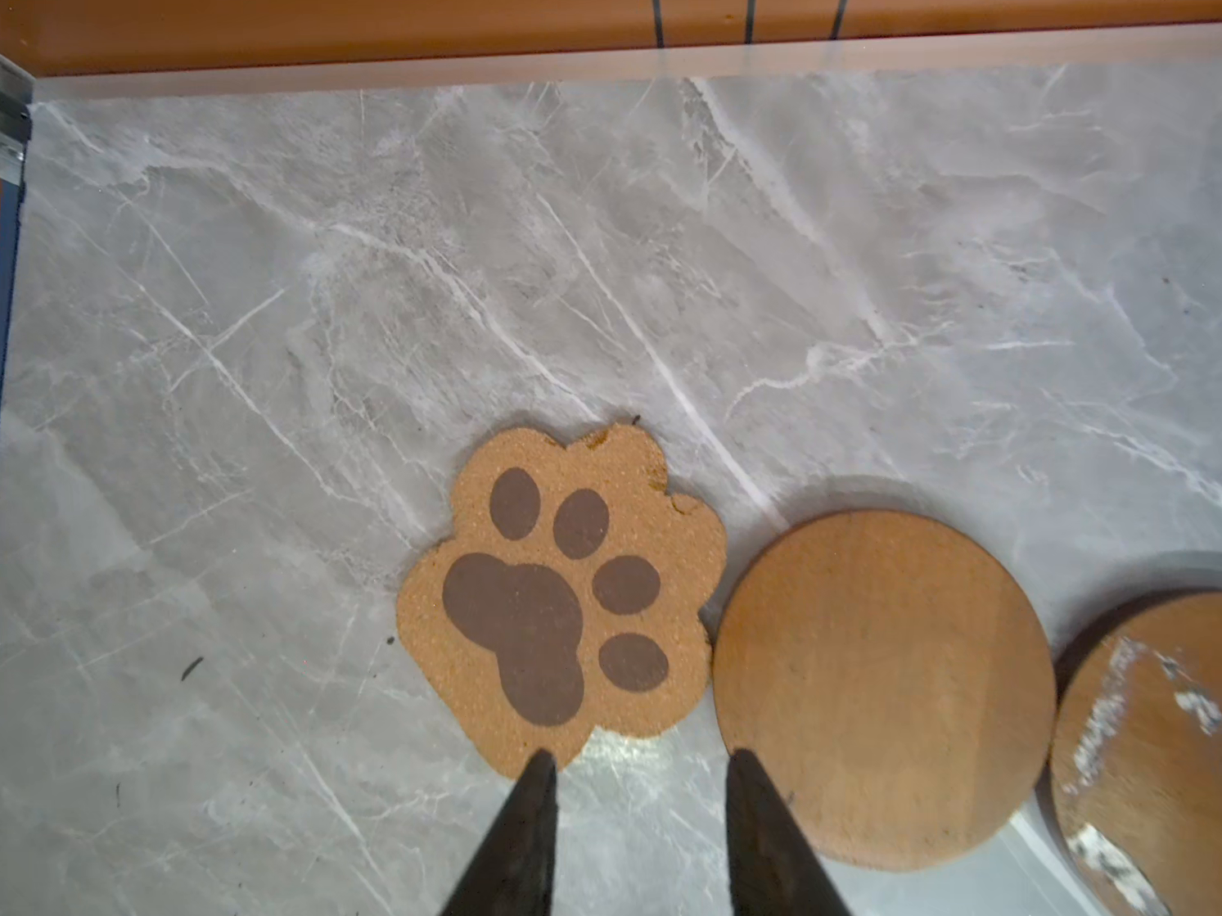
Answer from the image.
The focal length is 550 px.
### Would a ruler show the paw-shaped coaster as wider than 200 mm? True or false?
False.

### What distance separates the plain brown disc at <883, 678> from the camera (mm)? A rough figure will do.
183

### At what distance from the camera does the paw-shaped coaster appear (mm)? A rough figure will do.
204

